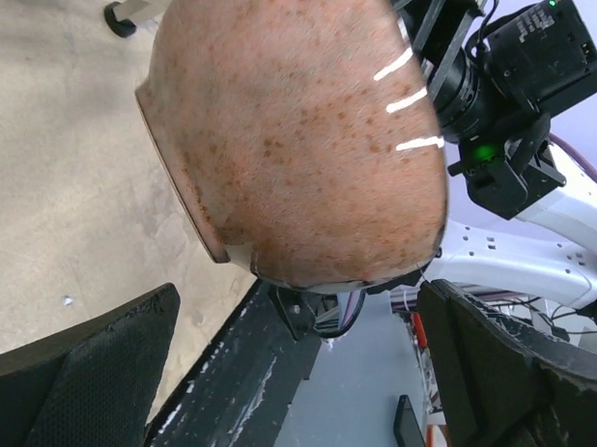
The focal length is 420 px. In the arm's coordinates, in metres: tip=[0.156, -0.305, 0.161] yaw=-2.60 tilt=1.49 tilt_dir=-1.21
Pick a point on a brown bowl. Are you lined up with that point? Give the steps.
Brown bowl: pixel (286, 106)
Going straight down, the gripper lands at: (29, 338)
Gap right in the image ~ -0.065 m, after correcting for the viewing angle (in raw pixels, the point is right of the landing spot)
Gap up in the image ~ 0.017 m
Image right, in the arm's axes = (cos(yaw), sin(yaw)) = (cos(-2.60), sin(-2.60)) = (-0.857, -0.516)
Image up, in the arm's axes = (-sin(yaw), cos(yaw)) = (0.516, -0.857)
Move = gap right * image right + gap up * image up = -0.065 * (-0.857, -0.516) + 0.017 * (0.516, -0.857) = (0.064, 0.019) m
New position = tip + move = (0.156, -0.305) + (0.064, 0.019) = (0.220, -0.286) m
Length of the move = sqrt(0.064**2 + 0.019**2) = 0.067 m
Lined up (within 0.02 m)? 0.067 >= 0.02, so no
